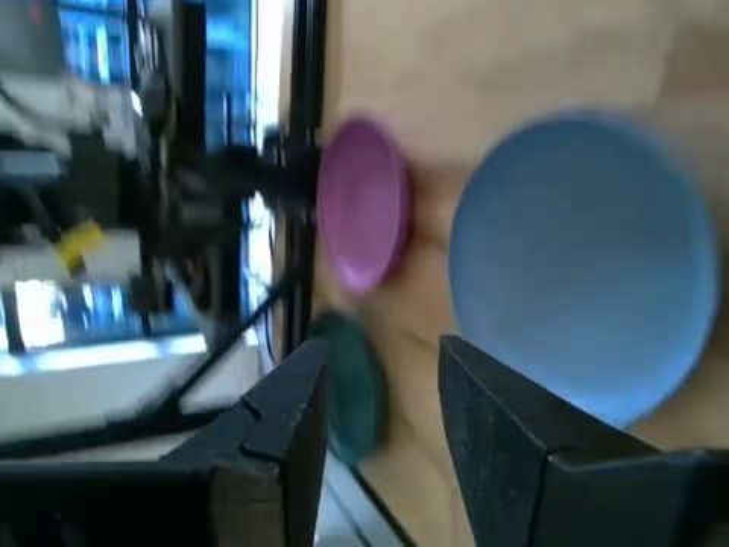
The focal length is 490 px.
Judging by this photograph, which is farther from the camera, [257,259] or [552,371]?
[257,259]

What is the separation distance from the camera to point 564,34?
1.104ft

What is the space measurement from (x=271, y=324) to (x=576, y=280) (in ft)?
2.159

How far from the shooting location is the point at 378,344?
0.578m

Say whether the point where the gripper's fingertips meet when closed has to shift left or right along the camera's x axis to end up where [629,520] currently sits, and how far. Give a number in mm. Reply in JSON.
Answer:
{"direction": "right", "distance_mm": 21}

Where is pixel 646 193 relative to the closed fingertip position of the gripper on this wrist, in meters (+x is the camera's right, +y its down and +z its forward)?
(0.155, -0.064, 0.176)

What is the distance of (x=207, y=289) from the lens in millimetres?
1095

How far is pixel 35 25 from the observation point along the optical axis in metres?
2.503

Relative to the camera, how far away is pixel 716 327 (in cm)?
26.7

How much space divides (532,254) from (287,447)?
333 mm

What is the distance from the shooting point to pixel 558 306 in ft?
1.140

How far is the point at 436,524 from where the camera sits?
0.498 meters

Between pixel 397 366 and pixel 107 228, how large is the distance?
0.328 m

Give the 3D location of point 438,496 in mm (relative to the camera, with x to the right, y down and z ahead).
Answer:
(73, 222, 493)

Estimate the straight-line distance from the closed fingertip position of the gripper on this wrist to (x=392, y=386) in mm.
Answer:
461

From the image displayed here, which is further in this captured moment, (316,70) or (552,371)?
(316,70)

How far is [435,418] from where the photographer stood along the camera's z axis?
1.608ft

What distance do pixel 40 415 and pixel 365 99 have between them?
3669 millimetres

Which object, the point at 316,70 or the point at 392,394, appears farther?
the point at 316,70

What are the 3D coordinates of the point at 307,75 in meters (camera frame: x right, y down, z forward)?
(-0.080, -0.277, 0.682)

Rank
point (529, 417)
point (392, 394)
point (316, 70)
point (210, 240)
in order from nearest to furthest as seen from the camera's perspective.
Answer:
point (529, 417), point (210, 240), point (392, 394), point (316, 70)

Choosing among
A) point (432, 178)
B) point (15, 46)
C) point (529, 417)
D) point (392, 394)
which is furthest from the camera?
point (15, 46)

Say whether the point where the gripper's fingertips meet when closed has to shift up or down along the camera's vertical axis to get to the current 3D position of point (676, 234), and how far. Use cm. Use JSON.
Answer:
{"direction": "up", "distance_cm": 4.0}

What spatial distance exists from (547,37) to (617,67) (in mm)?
64

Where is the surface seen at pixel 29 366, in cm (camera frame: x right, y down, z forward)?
(-232.4, 64.7, 325.9)

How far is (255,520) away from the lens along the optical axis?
4.6cm

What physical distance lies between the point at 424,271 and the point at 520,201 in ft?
0.475
